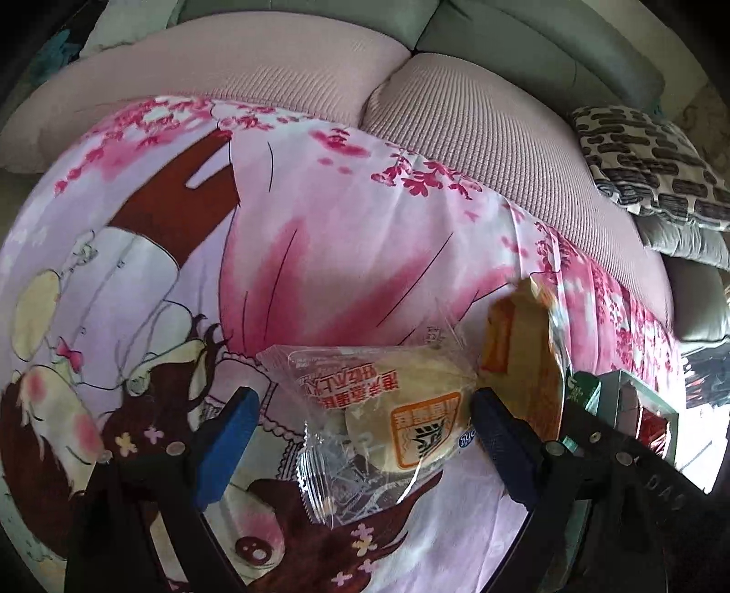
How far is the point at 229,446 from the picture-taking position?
79 millimetres

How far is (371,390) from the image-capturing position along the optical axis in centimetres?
9.4

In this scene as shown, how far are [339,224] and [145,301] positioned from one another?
119mm

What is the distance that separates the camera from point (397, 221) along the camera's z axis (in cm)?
17.6

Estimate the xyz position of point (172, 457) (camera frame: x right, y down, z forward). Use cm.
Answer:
(-5.6, 4.2, 6.0)

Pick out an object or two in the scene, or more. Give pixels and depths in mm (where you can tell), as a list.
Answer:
- clear-wrapped bun [402,424]
- orange packet [520,365]: 99 mm
- pink cartoon-print cloth [320,237]: 155 mm
- pink-covered sofa [479,137]: 261 mm

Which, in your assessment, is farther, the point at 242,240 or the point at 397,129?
the point at 397,129

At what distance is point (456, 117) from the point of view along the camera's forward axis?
0.27m

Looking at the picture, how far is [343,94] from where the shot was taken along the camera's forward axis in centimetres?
26.4

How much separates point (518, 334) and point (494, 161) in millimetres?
249

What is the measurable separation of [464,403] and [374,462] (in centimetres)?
4.1

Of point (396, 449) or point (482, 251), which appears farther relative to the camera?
point (482, 251)

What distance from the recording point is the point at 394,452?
0.09 m

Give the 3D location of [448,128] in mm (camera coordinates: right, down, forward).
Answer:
(96, -210, 257)

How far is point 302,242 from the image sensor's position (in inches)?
5.89

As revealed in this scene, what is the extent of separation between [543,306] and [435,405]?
2.21 inches

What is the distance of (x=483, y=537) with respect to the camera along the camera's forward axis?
0.12 m

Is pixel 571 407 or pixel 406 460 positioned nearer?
pixel 406 460
